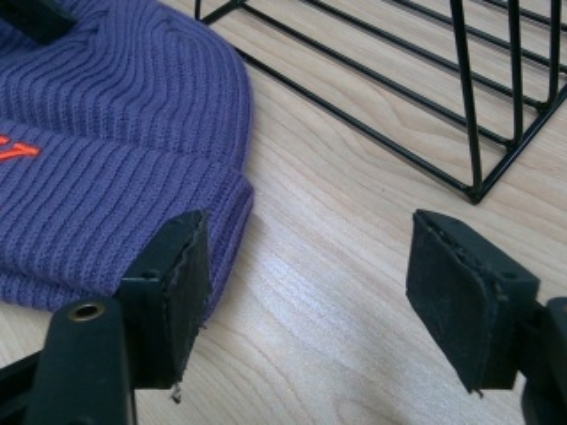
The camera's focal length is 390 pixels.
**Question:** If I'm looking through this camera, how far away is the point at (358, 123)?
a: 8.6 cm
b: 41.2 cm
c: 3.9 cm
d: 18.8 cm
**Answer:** d

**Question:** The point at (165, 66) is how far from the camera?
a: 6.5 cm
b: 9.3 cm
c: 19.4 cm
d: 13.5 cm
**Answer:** c

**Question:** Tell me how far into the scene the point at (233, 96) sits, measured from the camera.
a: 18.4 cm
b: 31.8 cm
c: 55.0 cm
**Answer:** a

